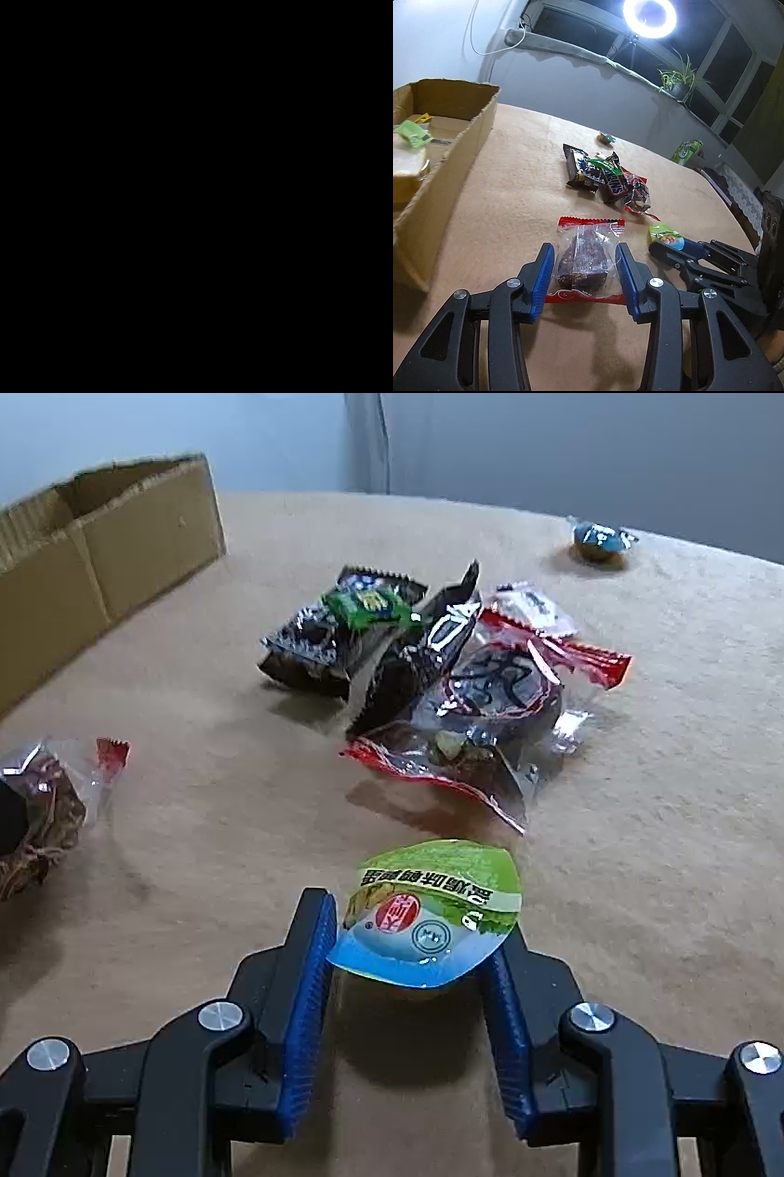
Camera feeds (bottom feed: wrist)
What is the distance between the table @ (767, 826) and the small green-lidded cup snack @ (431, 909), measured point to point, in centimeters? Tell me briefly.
Straight line: 11.5 cm.
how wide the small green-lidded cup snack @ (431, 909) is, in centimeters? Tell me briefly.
Somewhere near 3.2 cm.
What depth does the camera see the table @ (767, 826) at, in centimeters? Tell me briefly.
Around 14.9 cm.
